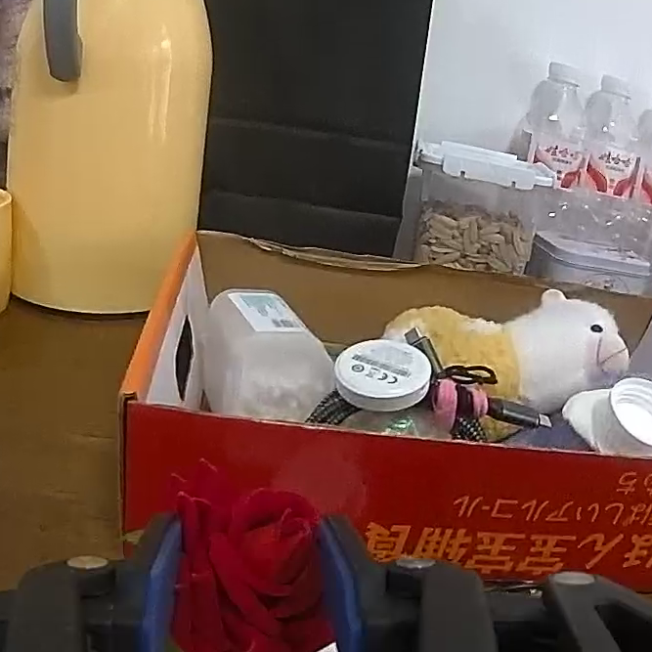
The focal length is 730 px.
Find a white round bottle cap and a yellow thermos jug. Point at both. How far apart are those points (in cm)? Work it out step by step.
White round bottle cap: pixel (380, 374), depth ≈ 29.4 cm
Yellow thermos jug: pixel (113, 39), depth ≈ 41.1 cm
Difference in the image plane ≈ 24.2 cm
Depth difference = 41.1 - 29.4 = 11.7 cm
Distance = √(difference in the image plane² + depth difference²) = √(24.2² + 11.7²) = 26.9 cm
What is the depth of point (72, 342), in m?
0.437
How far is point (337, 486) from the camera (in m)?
0.241
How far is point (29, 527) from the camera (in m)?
0.276
